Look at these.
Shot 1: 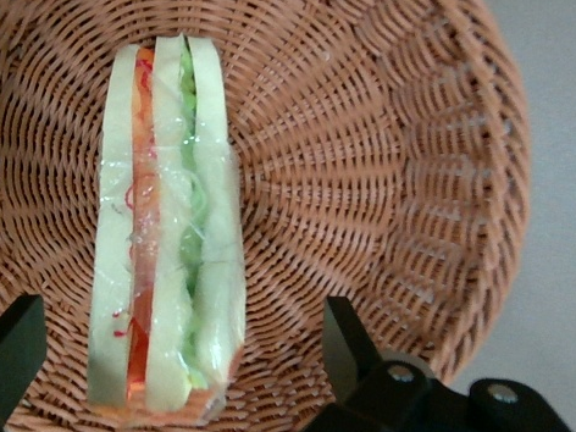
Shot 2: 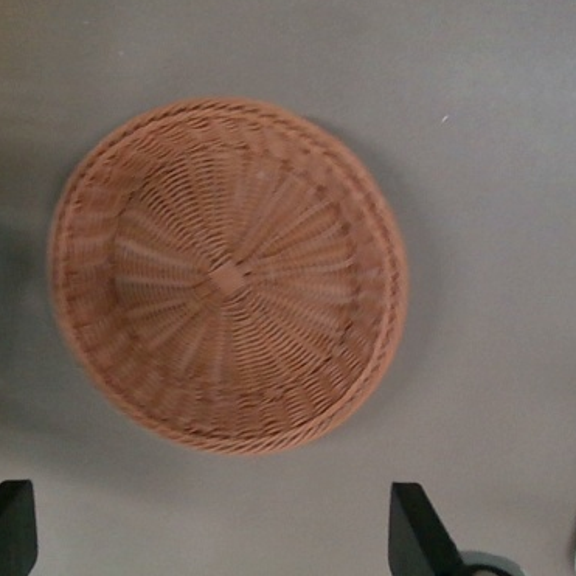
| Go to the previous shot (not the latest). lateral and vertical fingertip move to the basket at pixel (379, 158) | 90 millimeters right; 36 millimeters up. |
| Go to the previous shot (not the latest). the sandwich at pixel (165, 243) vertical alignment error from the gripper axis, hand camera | 21 millimeters up. |
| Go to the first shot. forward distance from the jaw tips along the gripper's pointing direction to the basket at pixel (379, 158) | 78 millimeters. |
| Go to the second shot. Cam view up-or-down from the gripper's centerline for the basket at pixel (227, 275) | Up. |
